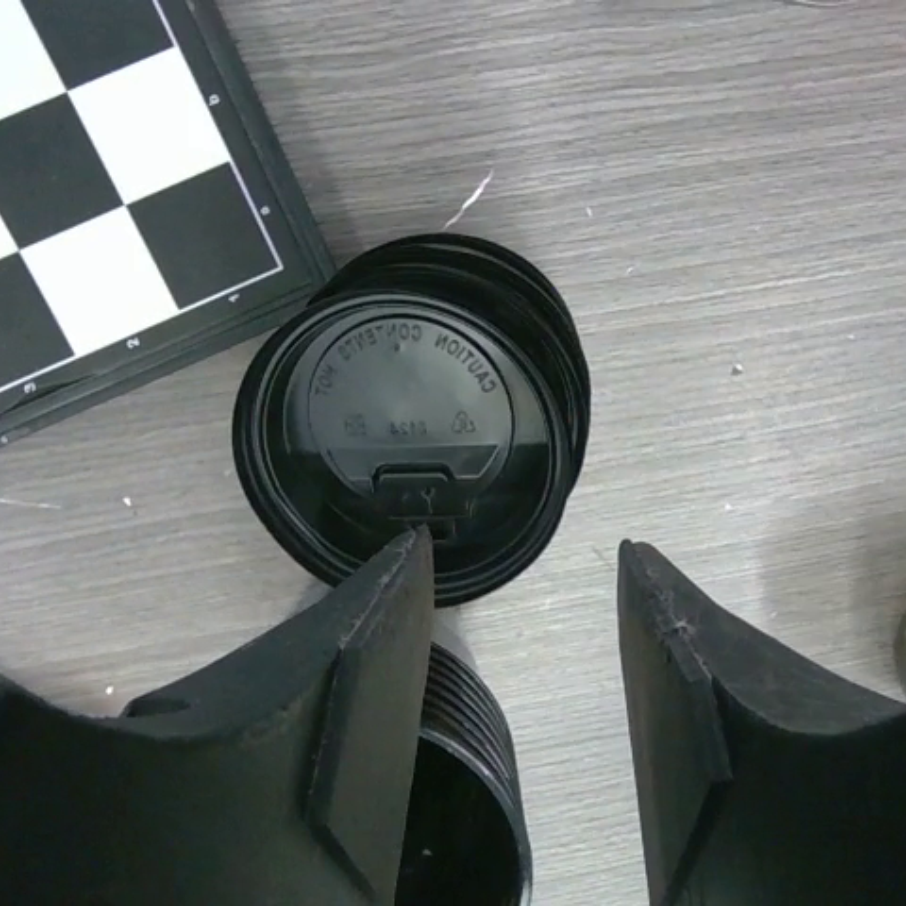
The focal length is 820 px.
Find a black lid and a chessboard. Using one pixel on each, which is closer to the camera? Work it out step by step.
Black lid: pixel (416, 391), depth: about 22.4 cm
Chessboard: pixel (27, 231), depth: about 24.8 cm
Depths: 22.4 < 24.8
Answer: black lid
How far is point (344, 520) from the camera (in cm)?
23.5
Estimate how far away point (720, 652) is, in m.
0.090
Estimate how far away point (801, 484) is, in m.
0.313
